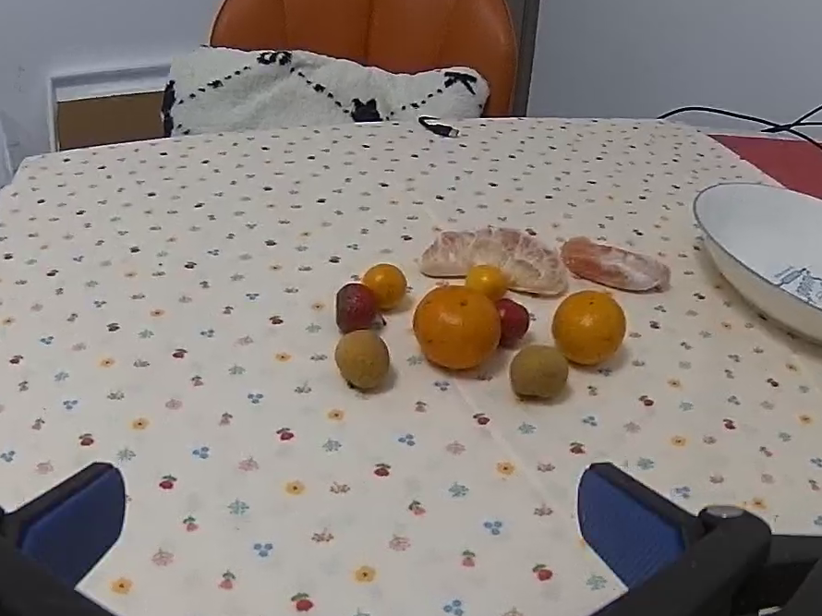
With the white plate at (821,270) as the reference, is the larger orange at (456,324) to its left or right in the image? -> left
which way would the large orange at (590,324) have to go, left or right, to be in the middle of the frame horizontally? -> left
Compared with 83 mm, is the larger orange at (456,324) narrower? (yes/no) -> Yes.
